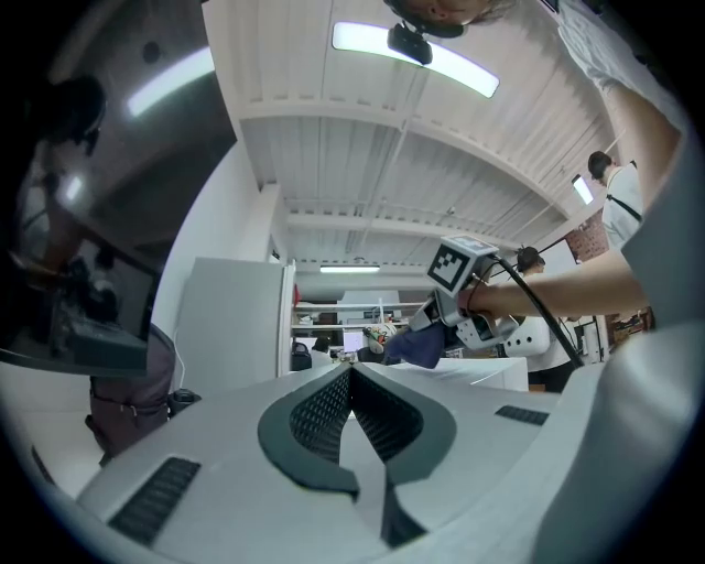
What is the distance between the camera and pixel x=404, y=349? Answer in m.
Approx. 0.309 m.
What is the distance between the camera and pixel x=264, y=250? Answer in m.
Approx. 1.447 m.
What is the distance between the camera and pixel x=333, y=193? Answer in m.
Approx. 2.069 m.
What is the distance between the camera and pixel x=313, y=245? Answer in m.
Approx. 3.192 m.
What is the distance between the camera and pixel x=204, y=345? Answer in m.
Approx. 0.577 m.
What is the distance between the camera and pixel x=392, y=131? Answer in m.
Approx. 1.332 m.
